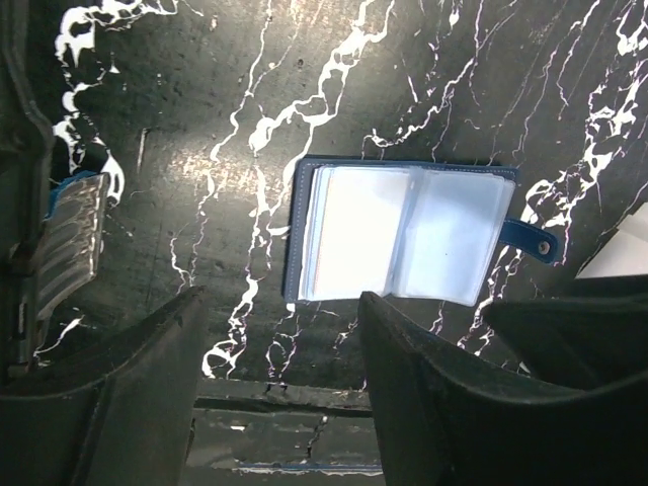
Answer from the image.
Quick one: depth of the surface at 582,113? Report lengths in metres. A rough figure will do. 0.32 metres
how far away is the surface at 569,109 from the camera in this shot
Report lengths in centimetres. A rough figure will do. 32 centimetres
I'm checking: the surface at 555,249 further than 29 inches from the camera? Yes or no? No
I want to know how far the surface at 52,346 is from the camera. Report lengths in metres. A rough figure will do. 0.27 metres
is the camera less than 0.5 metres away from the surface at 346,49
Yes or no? Yes
